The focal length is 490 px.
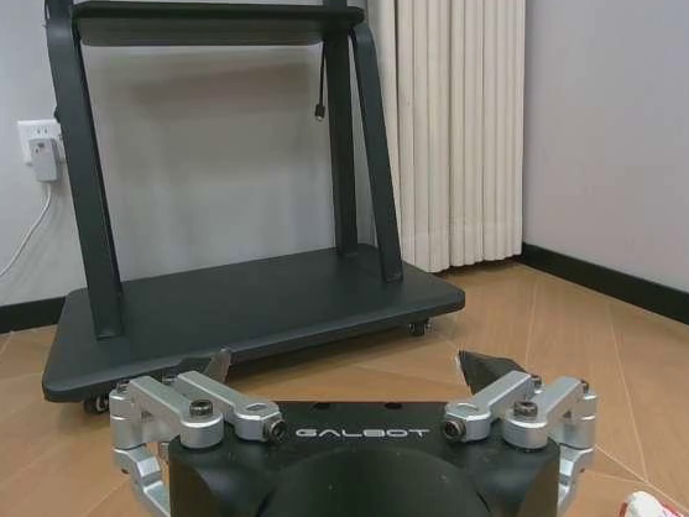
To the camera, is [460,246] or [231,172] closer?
[231,172]

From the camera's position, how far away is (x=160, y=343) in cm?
75.7

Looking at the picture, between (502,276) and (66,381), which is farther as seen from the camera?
(502,276)

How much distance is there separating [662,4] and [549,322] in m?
0.624

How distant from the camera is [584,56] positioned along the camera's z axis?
1059mm

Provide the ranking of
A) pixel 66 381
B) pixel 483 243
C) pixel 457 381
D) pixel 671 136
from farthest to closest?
1. pixel 483 243
2. pixel 671 136
3. pixel 457 381
4. pixel 66 381

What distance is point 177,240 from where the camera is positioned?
1.109 m

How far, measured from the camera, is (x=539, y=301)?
1.086 metres

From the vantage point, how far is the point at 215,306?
2.936 ft

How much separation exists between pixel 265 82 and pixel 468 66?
468 mm

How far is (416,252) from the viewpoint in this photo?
3.847 ft

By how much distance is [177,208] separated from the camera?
109.2cm

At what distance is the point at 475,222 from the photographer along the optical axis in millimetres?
1226

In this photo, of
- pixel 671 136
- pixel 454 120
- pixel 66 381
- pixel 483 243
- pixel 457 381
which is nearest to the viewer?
pixel 66 381

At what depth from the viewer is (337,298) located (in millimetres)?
907

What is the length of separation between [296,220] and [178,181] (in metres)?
0.297

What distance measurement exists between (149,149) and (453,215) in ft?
2.385

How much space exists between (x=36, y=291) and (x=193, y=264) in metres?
0.340

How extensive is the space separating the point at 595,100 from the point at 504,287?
455 mm

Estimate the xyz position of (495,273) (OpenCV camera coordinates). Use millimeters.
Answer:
(385, 39, 1261)

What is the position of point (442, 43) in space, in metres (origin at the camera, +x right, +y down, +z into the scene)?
(0.218, -0.481, 1.080)

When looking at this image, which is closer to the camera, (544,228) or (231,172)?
(231,172)

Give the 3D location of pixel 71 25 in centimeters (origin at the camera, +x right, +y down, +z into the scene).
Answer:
(-43.2, -36.9, 73.2)
